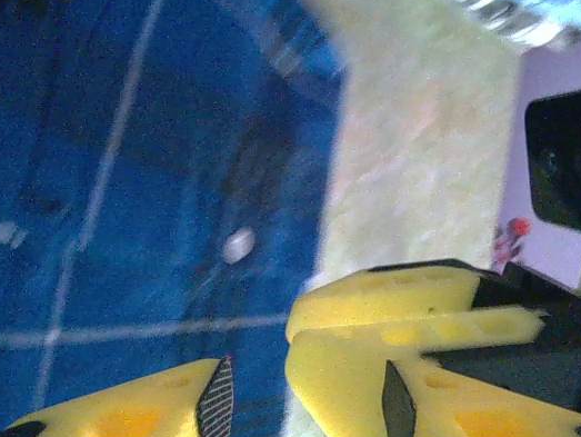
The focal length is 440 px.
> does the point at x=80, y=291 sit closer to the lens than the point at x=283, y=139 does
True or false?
True
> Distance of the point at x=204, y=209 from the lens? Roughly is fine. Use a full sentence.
The point at x=204, y=209 sits 0.24 m from the camera.
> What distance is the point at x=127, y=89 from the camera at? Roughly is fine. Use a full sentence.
Relative to the camera, the point at x=127, y=89 sits at a depth of 0.20 m.
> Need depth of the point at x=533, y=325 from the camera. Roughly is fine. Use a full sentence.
The distance between the lens and the point at x=533, y=325 is 0.10 m.
